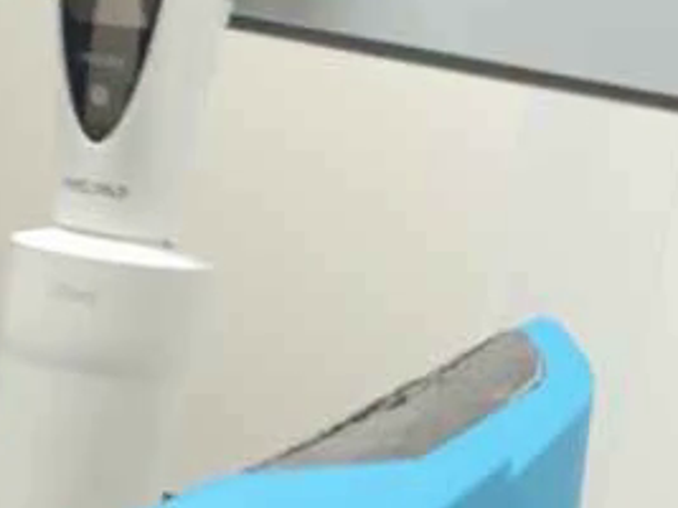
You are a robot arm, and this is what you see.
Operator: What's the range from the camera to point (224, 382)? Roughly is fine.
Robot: 46 inches.
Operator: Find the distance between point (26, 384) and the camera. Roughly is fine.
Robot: 8 inches.
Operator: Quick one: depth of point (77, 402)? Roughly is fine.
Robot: 8 inches.
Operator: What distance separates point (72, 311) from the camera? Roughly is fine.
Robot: 8 inches.
